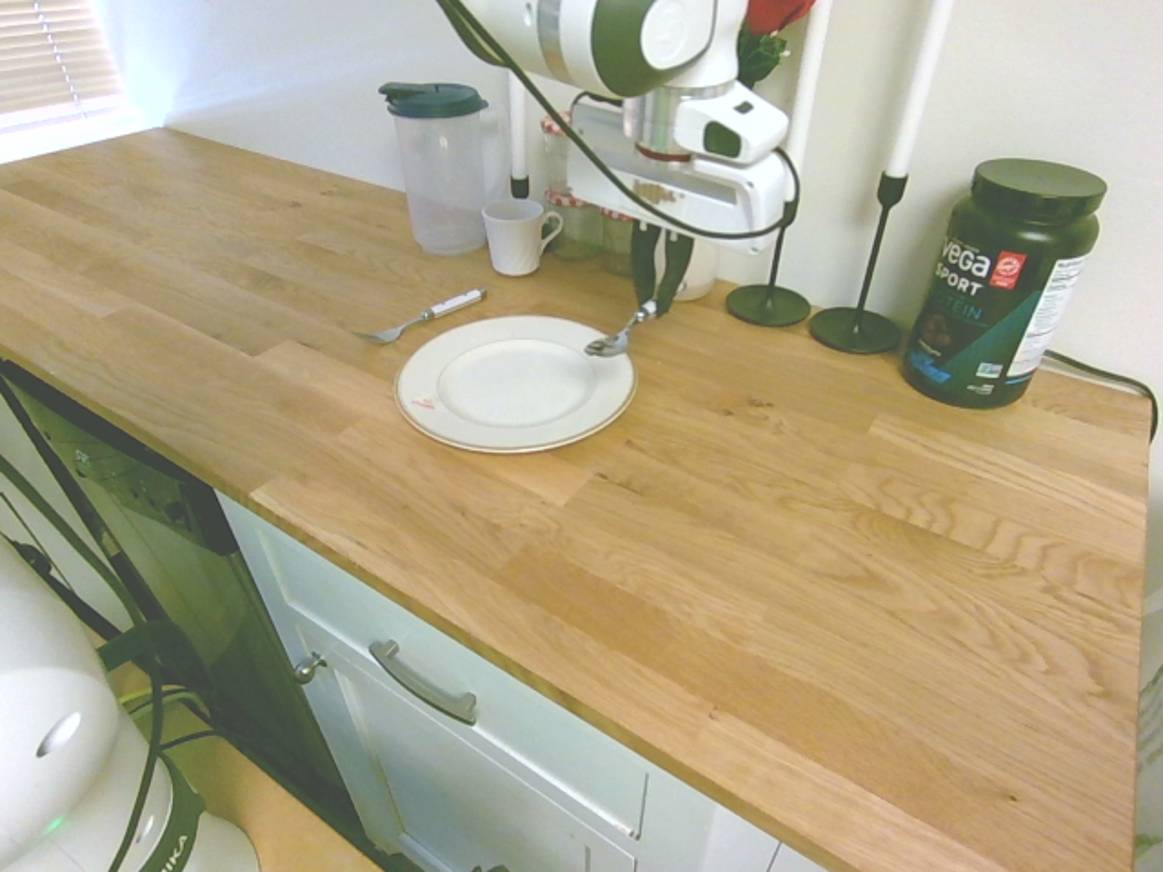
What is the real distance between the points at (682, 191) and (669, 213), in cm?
2.4
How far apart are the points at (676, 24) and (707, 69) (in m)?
0.08
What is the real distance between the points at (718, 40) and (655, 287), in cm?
22.3
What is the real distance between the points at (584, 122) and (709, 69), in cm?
13.2
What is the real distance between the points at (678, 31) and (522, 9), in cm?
10.1
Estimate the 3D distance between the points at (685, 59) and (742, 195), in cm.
12.7
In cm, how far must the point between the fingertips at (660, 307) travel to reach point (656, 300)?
1.1
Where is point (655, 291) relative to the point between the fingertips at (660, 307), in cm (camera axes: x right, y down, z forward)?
-0.7, -1.2, -2.0
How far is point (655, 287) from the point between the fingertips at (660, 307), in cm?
2.9
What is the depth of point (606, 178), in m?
0.64
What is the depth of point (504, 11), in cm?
47.3
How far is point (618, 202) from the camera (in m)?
0.64
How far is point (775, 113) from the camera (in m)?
0.55
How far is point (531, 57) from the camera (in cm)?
48.6
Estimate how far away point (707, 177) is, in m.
0.58
